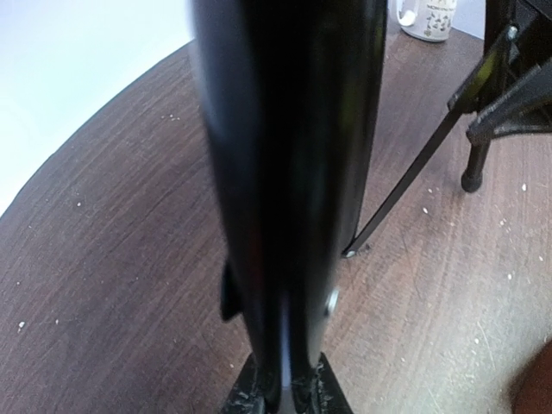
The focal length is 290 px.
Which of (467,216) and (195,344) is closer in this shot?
(195,344)

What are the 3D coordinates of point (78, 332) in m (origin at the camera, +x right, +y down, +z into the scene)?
(-0.167, 0.095, 0.183)

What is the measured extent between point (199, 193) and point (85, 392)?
19.2cm

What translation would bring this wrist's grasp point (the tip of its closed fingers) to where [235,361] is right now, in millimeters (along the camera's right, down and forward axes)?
(-32, 42, 77)

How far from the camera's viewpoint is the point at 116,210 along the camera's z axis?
24.3cm

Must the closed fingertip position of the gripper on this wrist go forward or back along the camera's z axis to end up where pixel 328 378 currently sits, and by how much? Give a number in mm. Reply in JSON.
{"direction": "back", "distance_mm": 24}

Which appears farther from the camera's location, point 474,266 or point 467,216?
point 467,216

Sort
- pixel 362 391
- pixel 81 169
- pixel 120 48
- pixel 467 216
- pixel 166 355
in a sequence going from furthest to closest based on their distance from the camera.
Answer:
pixel 120 48
pixel 81 169
pixel 467 216
pixel 166 355
pixel 362 391

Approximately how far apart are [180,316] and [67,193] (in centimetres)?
20.8

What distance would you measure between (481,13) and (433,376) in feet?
1.997

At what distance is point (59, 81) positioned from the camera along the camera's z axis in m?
0.288

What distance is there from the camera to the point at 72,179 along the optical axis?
0.897 feet

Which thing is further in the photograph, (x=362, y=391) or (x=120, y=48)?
(x=120, y=48)

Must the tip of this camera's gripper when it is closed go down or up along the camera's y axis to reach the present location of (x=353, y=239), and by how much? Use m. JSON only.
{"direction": "up", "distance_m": 0.035}

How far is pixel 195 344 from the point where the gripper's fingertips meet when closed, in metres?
0.109

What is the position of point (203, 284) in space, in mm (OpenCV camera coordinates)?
(-57, 49, 200)

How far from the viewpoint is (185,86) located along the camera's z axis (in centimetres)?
33.9

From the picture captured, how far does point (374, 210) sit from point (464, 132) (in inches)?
5.99

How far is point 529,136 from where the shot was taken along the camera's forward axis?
0.252 meters

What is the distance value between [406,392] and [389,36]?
1.526 ft

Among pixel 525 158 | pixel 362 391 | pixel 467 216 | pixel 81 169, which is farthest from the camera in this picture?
pixel 81 169

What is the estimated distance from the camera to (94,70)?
1.072ft

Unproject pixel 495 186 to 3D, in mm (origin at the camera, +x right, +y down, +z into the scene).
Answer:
(198, -27, 221)

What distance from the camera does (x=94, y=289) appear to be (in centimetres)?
20.3

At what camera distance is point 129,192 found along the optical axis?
252 millimetres

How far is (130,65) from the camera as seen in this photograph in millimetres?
374

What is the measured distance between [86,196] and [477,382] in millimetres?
380
